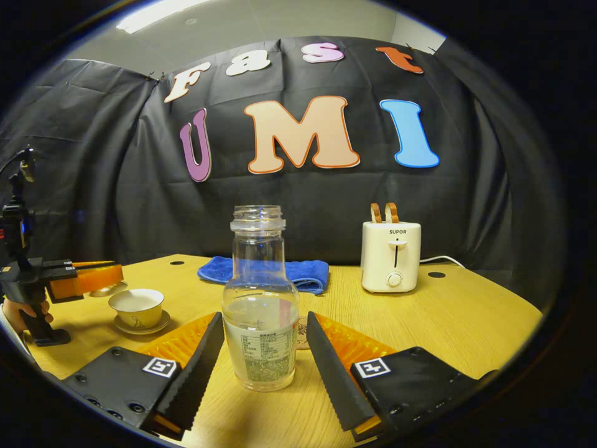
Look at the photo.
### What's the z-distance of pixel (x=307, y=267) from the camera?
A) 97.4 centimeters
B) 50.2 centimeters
B

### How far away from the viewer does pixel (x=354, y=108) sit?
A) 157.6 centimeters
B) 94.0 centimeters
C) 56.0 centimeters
C

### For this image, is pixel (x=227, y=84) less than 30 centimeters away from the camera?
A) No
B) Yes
A

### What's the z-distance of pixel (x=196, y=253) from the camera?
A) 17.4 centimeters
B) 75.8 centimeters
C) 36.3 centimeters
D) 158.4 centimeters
B

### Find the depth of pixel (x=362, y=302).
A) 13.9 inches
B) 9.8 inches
A

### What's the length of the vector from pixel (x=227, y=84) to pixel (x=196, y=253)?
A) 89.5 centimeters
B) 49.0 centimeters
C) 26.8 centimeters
A

